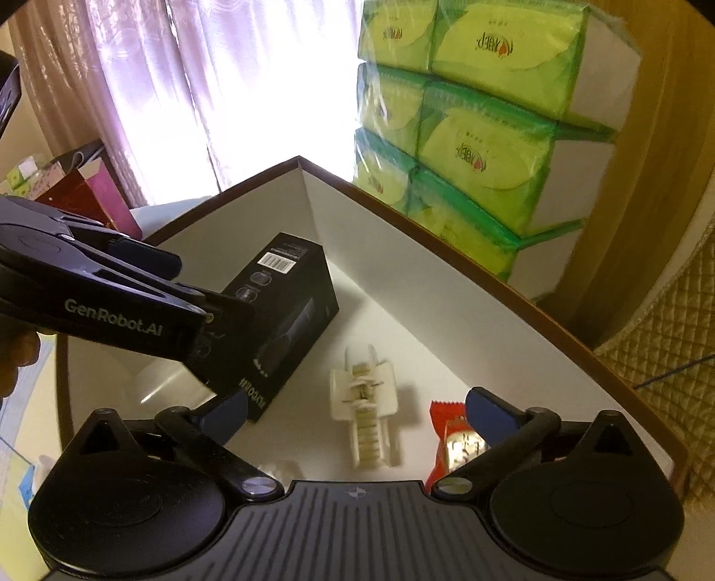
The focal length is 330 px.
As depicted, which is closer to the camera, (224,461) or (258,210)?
(224,461)

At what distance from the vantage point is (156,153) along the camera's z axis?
3.721ft

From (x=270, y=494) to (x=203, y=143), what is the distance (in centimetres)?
139.3

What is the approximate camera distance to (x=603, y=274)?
0.510m

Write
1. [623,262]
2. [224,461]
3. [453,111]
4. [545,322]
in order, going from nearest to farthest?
[224,461], [545,322], [453,111], [623,262]

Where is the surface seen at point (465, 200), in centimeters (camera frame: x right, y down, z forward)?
(8.3, -8.2, 23.3)

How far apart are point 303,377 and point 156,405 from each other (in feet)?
0.458

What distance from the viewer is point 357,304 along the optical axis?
0.971ft

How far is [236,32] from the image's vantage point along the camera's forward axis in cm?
80.2

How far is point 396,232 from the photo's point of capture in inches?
7.88

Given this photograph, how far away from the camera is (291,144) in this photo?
1.161 m

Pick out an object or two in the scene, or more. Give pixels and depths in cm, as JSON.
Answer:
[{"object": "black carton", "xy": [286, 304], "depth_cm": 22.6}, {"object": "red snack packet", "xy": [452, 429], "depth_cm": 19.4}, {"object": "white hair clip", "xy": [364, 393], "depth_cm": 20.1}]

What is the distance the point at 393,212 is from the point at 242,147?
1209 millimetres

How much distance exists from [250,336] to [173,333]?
0.107m

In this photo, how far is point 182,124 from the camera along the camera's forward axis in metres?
1.041

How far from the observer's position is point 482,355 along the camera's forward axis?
19.4 cm

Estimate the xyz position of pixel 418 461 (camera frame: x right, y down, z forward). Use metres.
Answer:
(0.042, 0.103, 0.209)

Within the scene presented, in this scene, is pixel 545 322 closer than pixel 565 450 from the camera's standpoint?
No
